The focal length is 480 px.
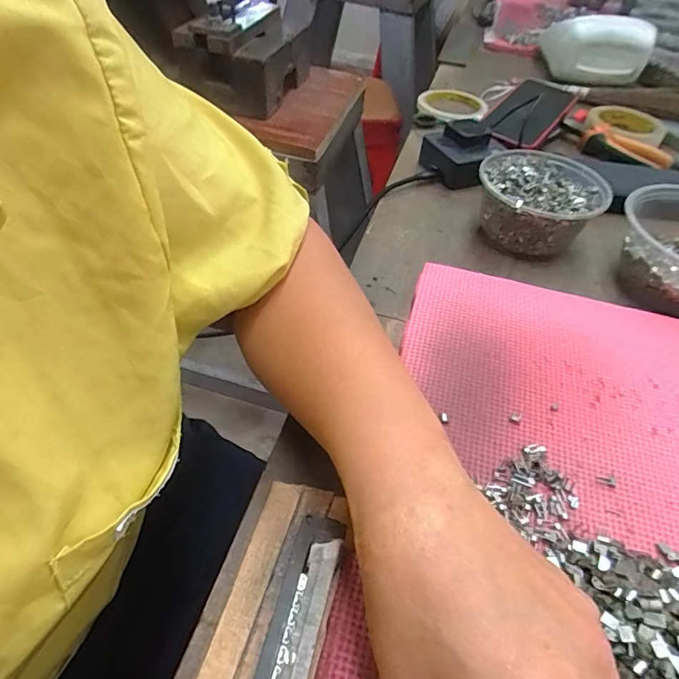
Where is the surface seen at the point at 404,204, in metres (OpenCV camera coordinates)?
(0.068, -0.140, 0.494)

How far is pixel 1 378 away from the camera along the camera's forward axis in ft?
0.620

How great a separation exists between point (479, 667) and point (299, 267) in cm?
20.8

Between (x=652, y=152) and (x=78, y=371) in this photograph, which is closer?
(x=78, y=371)

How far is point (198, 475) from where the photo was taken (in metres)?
0.471

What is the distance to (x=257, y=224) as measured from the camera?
27.3cm

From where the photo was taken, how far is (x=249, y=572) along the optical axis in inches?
9.73

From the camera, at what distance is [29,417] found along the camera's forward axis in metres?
0.196

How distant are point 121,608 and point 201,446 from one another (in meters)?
0.150

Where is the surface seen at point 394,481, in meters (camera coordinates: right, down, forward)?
(0.021, 0.054, 0.180)

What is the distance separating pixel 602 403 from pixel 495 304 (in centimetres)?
10.4

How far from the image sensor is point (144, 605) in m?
0.412

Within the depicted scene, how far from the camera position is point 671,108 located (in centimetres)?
69.2

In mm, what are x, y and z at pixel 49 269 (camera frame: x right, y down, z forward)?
(-118, -28, 194)

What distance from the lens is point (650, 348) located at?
35.7 cm

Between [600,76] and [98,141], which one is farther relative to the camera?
[600,76]

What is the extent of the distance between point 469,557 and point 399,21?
153.0 cm

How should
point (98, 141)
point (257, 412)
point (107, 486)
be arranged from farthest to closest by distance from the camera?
point (257, 412)
point (107, 486)
point (98, 141)

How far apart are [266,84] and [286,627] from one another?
26.58 inches

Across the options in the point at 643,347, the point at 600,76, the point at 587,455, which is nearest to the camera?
the point at 587,455

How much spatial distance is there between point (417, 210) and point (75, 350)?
0.372 m

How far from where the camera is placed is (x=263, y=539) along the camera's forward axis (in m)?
0.259

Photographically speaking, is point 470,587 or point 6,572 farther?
point 6,572
